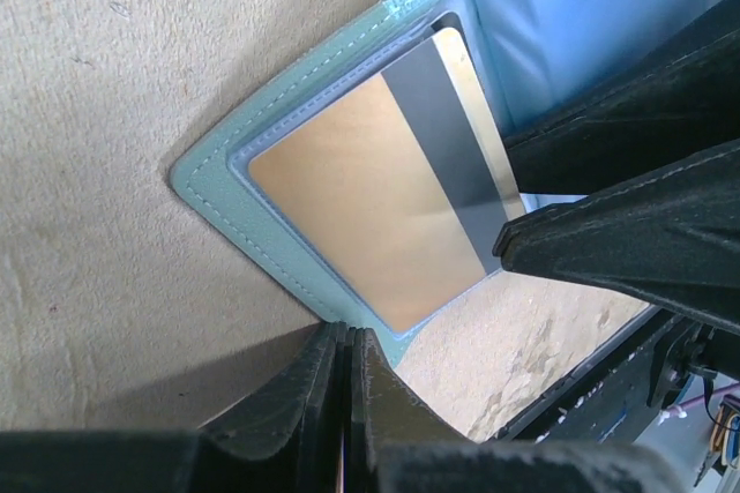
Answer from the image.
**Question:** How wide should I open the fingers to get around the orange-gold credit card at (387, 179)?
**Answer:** 2.3 inches

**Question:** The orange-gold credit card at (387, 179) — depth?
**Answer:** 5.1 inches

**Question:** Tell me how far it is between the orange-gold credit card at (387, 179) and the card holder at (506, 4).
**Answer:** 2.1 inches

